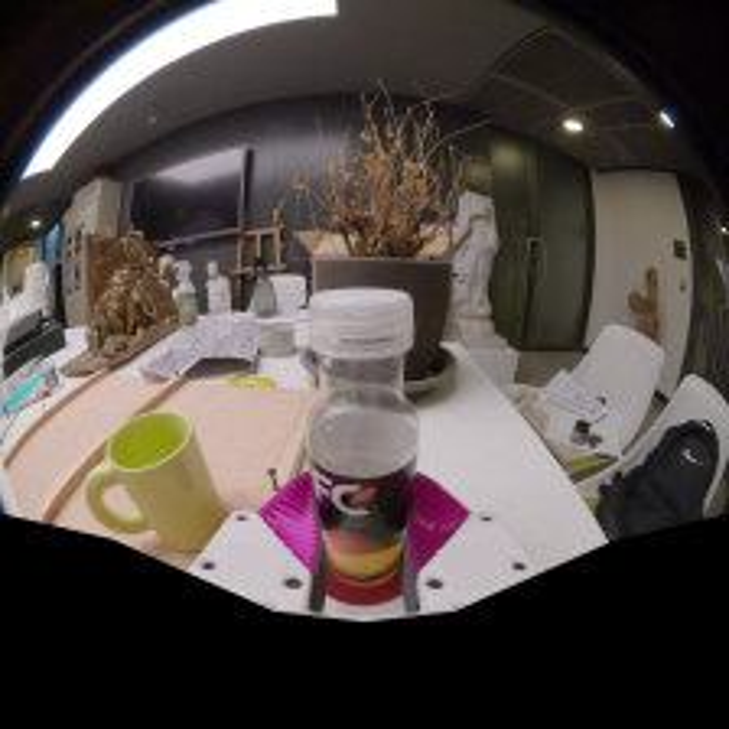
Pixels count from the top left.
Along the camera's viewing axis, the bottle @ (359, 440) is 3.8 in out.
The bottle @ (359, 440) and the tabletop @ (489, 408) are 14.2 in apart.
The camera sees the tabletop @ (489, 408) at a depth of 15.8 in.
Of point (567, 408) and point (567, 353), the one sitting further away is point (567, 353).
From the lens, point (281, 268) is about 91.1 in away.
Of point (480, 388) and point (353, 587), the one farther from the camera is point (480, 388).
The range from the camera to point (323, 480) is 4.1 in.
